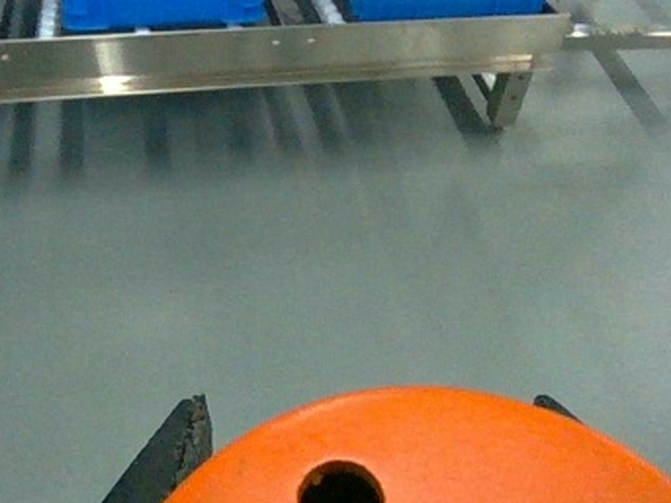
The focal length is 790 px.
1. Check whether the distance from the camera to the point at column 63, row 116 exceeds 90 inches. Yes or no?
no
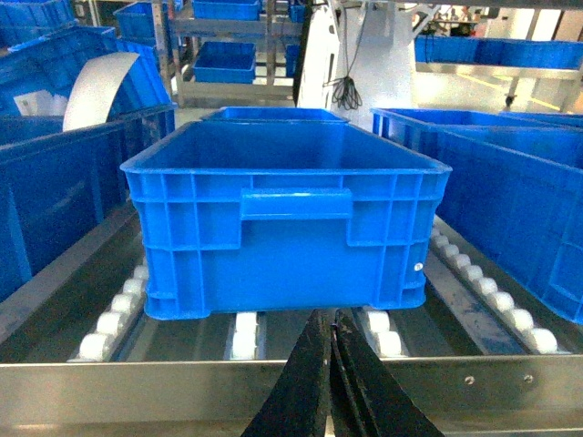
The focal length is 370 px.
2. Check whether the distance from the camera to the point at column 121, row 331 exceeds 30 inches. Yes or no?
no
